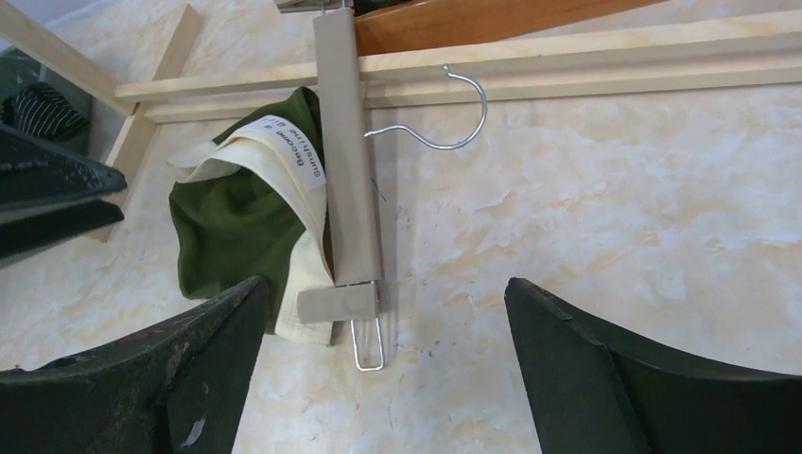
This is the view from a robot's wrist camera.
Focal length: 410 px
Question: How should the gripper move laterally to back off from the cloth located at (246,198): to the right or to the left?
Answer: right

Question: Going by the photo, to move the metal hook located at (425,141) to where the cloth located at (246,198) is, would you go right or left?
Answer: left

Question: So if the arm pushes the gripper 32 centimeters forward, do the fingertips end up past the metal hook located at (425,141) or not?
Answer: yes

